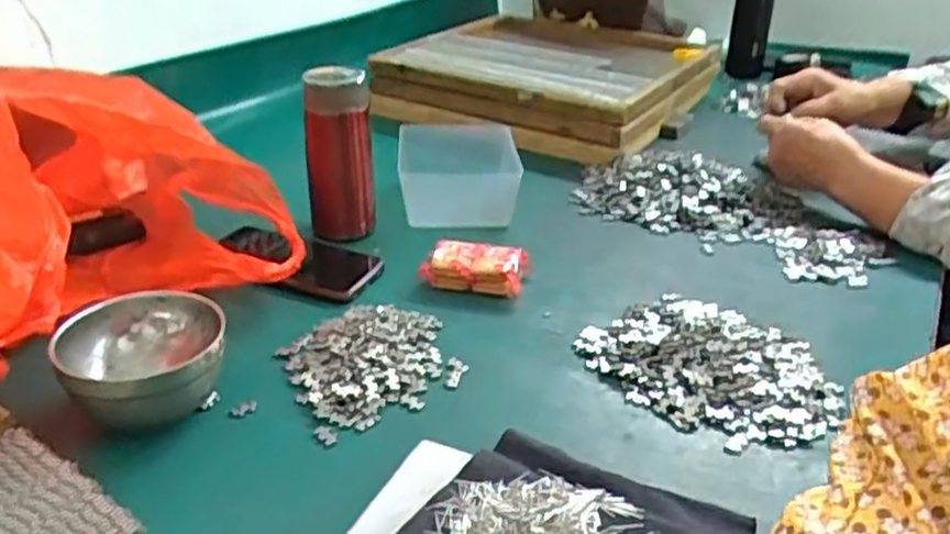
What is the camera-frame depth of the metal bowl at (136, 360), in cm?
53.2
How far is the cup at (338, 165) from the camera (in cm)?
77.5
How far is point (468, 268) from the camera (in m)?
0.691
